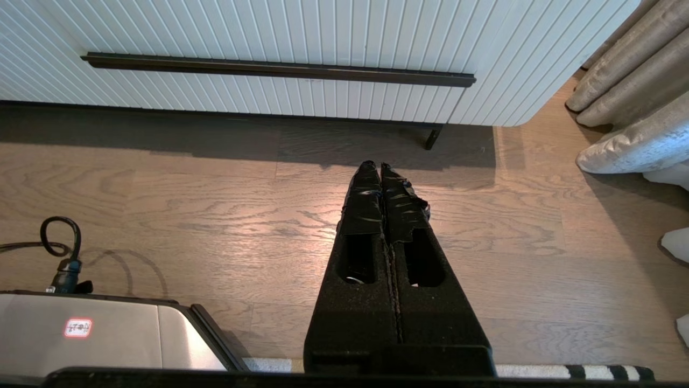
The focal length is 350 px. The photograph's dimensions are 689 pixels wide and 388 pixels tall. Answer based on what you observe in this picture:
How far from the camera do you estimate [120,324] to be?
0.414 metres

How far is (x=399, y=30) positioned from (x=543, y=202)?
505mm

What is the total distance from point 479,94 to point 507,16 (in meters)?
0.151

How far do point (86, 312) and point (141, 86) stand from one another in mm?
386

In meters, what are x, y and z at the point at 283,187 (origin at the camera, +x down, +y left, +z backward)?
(-0.017, 0.134, -0.744)

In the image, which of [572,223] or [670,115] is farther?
[572,223]

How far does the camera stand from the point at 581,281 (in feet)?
2.233

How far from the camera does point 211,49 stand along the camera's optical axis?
0.510 metres

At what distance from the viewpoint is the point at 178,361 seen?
1.330 ft

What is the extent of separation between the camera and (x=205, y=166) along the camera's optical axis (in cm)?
76.0

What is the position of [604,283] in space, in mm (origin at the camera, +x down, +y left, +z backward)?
(174, -510, -680)

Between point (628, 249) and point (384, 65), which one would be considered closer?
point (384, 65)

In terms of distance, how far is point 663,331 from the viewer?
2.132ft

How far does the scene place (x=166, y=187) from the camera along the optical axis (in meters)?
0.744

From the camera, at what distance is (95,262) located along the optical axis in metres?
0.689

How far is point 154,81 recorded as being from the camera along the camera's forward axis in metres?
0.589

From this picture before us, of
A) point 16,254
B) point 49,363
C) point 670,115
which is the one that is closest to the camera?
point 49,363

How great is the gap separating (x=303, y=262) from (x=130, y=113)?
0.539 meters

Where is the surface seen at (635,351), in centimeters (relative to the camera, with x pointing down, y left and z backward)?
(28.8, -53.6, -63.7)

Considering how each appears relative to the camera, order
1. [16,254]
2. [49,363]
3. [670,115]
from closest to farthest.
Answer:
[49,363] → [670,115] → [16,254]

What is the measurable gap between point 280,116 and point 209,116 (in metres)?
0.164

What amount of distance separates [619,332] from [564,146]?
0.392 metres

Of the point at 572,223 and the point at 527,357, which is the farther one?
the point at 572,223
